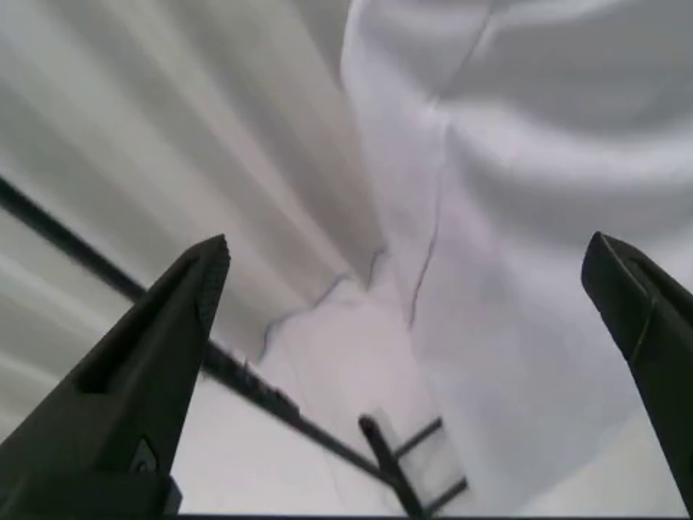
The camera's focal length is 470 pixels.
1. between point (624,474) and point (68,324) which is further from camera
point (68,324)
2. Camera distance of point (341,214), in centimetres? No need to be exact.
135
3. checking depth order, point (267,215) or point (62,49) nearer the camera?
point (62,49)
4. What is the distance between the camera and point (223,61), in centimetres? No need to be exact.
101
